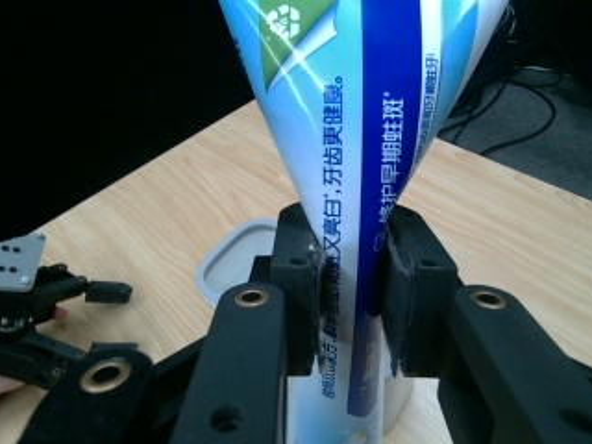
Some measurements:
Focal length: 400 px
40 in — is the surface at (x=246, y=135) closer than that to the camera? -> Yep
5.8 in — is the surface at (x=457, y=419) closer than that to the camera? -> Yep
8.5 in — is the surface at (x=121, y=300) closer than that to the camera? -> Nope
1.9 in — is the surface at (x=496, y=317) closer than that to the camera? -> Nope
20 in — is the surface at (x=69, y=356) closer than that to the camera? -> Yep
90 in — is the surface at (x=583, y=169) closer than that to the camera? -> Yep
